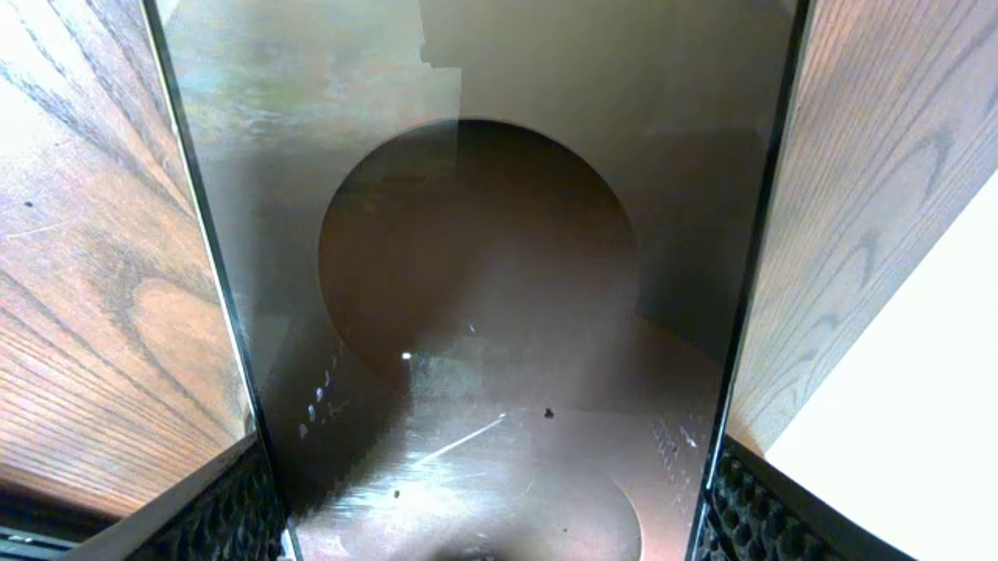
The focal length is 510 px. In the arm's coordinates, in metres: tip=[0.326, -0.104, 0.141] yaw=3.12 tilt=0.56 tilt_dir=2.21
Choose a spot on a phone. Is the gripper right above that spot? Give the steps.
Phone: pixel (484, 164)
Spot straight below the gripper: (498, 460)
Error right in the picture: about 0.007 m (measured in the arm's xy plane; from this camera angle, the point appears left of the landing spot)
Error up in the picture: about 0.051 m
Picture right, in the arm's axes = (cos(yaw), sin(yaw)) = (cos(3.12), sin(3.12)) = (-1.000, 0.022)
Picture up, in the arm's axes = (-sin(yaw), cos(yaw)) = (-0.022, -1.000)
Move = error right * picture right + error up * picture up = 0.007 * (-1.000, 0.022) + 0.051 * (-0.022, -1.000) = (-0.008, -0.051) m
New position = tip + move = (0.326, -0.104) + (-0.008, -0.051) = (0.318, -0.155) m
Length of the move = sqrt((-0.008)^2 + (-0.051)^2) = 0.052 m
Lined up (within 0.02 m)? 0.052 >= 0.02, so no
